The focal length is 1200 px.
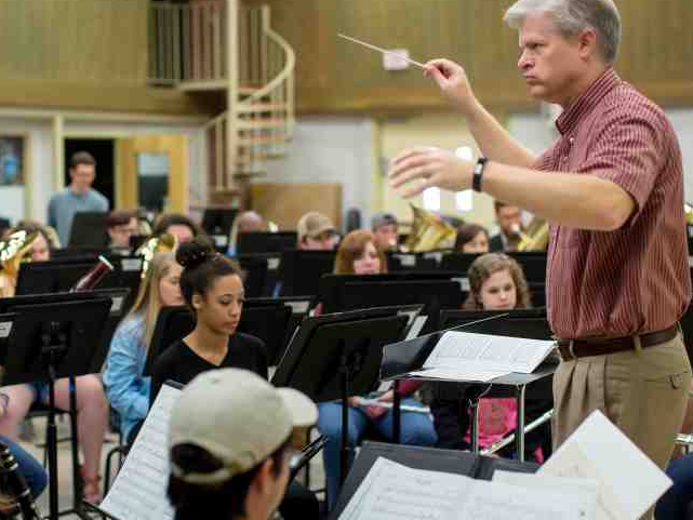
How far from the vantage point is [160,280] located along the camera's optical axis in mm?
5805

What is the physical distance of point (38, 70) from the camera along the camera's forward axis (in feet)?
49.5

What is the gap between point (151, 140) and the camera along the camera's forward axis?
1605 centimetres

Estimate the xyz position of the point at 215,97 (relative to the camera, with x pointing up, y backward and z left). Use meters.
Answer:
(2.30, -17.04, 1.85)

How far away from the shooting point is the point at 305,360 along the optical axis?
443 centimetres

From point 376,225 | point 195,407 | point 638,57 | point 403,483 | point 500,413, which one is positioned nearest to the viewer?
point 195,407

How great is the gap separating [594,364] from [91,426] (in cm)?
394

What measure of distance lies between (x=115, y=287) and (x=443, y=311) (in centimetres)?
297

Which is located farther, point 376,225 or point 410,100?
point 410,100

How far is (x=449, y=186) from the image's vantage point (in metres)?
2.40

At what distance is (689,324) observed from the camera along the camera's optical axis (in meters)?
4.39

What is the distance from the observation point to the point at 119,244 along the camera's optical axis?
9959 mm

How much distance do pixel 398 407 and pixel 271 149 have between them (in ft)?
39.5

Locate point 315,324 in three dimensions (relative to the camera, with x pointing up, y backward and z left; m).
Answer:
(-0.23, -4.34, 0.11)

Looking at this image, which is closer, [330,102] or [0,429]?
[0,429]

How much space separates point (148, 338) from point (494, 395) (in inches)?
65.5

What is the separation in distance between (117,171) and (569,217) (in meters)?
14.5

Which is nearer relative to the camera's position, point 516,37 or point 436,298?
point 436,298

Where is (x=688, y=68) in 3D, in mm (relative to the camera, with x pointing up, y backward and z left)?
(2391, -15148, -4267)

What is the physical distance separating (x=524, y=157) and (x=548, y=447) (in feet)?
8.93

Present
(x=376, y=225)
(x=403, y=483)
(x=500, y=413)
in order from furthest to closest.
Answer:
(x=376, y=225), (x=500, y=413), (x=403, y=483)

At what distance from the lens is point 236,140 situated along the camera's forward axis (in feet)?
52.7

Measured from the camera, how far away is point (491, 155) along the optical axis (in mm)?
3185
